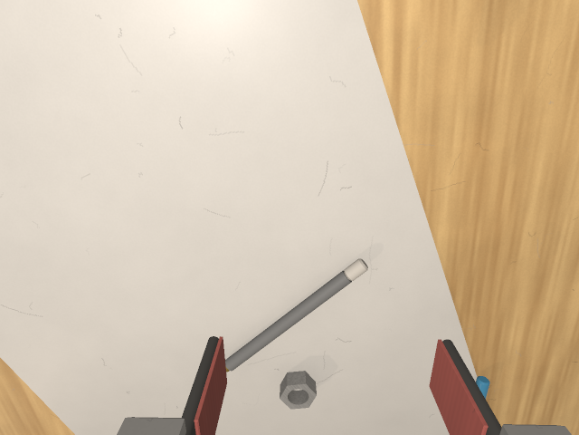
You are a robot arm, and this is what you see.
closest between the point at (280, 72) and the pen near (297, 314)	point at (280, 72)
lens-to-point at (371, 313) distance (centimeters)	19.9
depth reading for the nut near (298, 396) (centimeters)	21.6
the point at (414, 7) z-depth (centimeters)	14.4
the point at (341, 285) z-depth (centimeters)	18.3
sensor-to-point at (221, 106) distance (centimeters)	15.6
the point at (248, 249) z-depth (centimeters)	18.3
